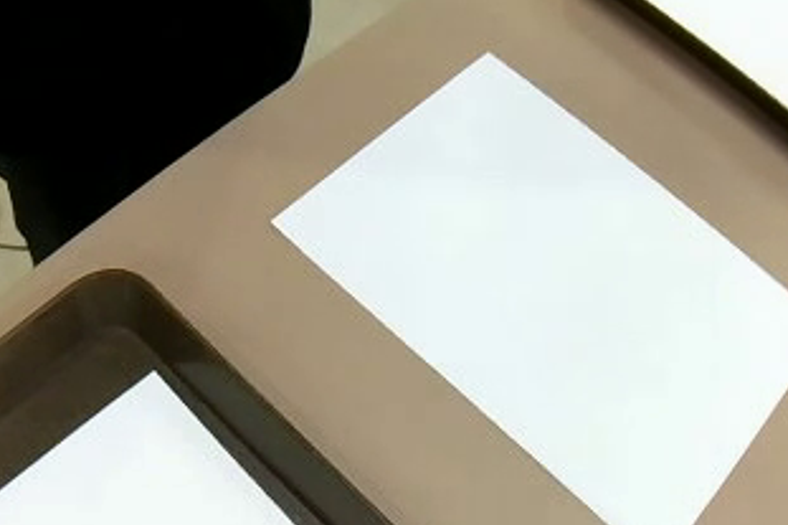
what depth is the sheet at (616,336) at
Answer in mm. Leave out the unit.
528
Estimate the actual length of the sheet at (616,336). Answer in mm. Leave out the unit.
297
